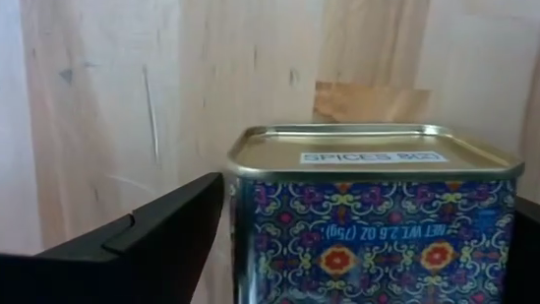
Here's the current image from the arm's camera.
the smoked paprika tin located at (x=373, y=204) lateral position vs fingertips = right 4 millimeters
